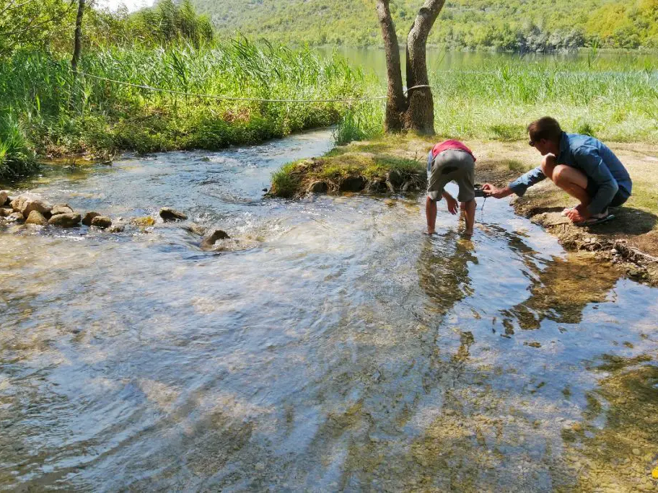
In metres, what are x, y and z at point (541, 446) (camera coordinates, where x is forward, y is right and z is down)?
(2.74, 1.05, 0.99)

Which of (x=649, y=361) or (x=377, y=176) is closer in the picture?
(x=649, y=361)

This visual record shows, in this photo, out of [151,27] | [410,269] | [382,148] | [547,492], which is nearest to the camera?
[547,492]

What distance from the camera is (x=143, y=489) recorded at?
2.45 metres

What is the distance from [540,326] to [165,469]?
279cm

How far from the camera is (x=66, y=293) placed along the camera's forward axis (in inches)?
177

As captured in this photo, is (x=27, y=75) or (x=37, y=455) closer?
(x=37, y=455)

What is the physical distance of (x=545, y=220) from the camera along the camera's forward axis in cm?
632

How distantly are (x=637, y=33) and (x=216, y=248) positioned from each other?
5015 cm

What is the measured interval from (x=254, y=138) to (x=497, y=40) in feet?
174

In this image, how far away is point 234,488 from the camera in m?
2.47

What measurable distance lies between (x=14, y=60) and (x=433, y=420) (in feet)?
41.5

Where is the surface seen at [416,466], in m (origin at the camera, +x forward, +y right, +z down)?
(2.60, 0.41, 1.04)

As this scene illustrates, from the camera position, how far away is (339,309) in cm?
429

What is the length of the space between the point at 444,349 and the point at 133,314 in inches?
91.3

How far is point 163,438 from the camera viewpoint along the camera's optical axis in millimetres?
2787

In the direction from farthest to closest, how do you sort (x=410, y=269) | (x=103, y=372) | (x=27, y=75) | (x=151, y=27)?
(x=151, y=27)
(x=27, y=75)
(x=410, y=269)
(x=103, y=372)

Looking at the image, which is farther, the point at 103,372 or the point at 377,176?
the point at 377,176

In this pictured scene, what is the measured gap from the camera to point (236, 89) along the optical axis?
13297 millimetres

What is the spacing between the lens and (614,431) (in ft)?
9.31

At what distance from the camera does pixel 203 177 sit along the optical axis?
8847 millimetres

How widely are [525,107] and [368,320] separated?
9.22 metres

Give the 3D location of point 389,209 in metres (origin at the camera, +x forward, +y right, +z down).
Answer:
(6.97, 0.77, -0.47)
